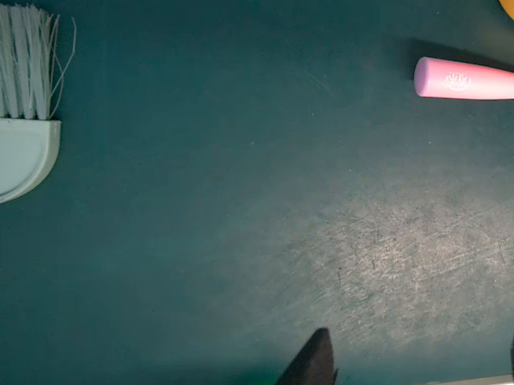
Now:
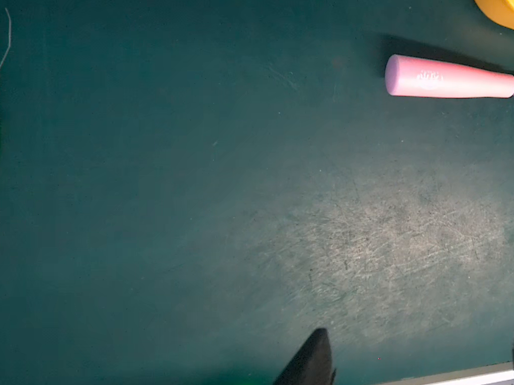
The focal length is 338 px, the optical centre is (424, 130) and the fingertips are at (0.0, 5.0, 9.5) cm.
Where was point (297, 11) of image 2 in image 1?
[331, 16]
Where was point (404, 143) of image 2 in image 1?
[432, 145]
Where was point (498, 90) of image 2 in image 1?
out of view
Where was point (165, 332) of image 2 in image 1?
[201, 325]
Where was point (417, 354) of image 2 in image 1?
[443, 358]
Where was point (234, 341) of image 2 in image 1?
[265, 336]
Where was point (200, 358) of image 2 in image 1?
[233, 352]
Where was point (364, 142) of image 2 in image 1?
[393, 143]
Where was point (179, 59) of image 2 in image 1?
[222, 63]
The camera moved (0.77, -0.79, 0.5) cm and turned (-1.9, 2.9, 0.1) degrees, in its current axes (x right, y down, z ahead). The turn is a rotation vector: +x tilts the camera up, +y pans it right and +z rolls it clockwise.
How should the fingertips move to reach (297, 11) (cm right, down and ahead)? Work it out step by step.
Same point in image 1: (331, 16)
Lens distortion: small
With the camera's turn undone = (331, 16) rotated by (1.9, -2.9, -0.1) degrees = (311, 2)
Parallax in x = 311 − 297 = 14 px
Pixels from centre = 311 − 424 = -113 px
Depth = (focal length × move right − pixels from centre × move ahead) / parallax = (338 × 0.77 − (-113) × 0.5) / 14 = (260.26 − (-56.5)) / 14 = 316.76 / 14 = 22.6 cm
Right of the camera ≈ -8.5 cm
Down from the camera ≈ -7.5 cm
Offset = (right, down, depth) − fingertips = (-8.5, -7.5, 22.6) − (0.0, 5.0, 9.5) = (-8.5, -12.5, 13.1) cm
Between the fingers? no
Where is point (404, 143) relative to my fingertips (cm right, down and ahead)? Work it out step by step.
Same point in image 1: (432, 145)
Lens distortion: small, but non-square pixels can throw off triangulation
Depth by eye ≈ 26.5 cm
Right of the camera = (x − centre x) × depth / focal length = (404 − 424) × 26.5 / 338 = -1.6 cm
Down from the camera = (y − centre y) × depth / focal length = (143 − 130) × 26.5 / 338 = 1.0 cm
Offset = (right, down, depth) − fingertips = (-1.6, 1.0, 26.5) − (0.0, 5.0, 9.5) = (-1.6, -4.0, 17.0) cm
Between the fingers? no
